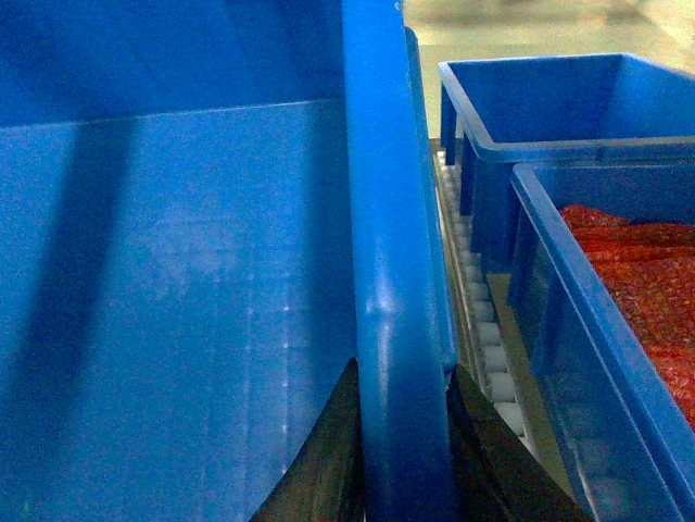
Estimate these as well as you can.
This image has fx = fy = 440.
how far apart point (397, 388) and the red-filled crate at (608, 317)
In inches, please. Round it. approximately 9 inches
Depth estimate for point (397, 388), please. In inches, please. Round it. approximately 3 inches
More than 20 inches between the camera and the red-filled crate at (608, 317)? no
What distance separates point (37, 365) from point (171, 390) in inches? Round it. approximately 3 inches
